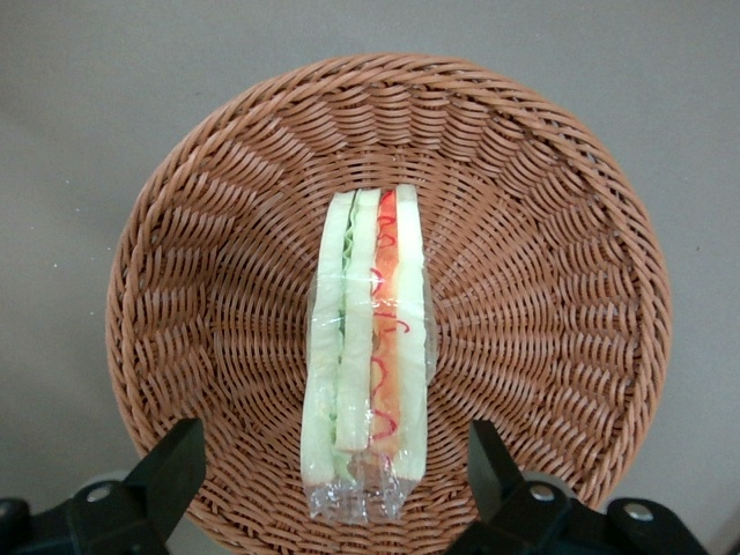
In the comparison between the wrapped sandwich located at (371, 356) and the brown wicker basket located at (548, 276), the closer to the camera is the wrapped sandwich.
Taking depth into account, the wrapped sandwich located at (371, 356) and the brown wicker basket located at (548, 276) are 6 in apart.
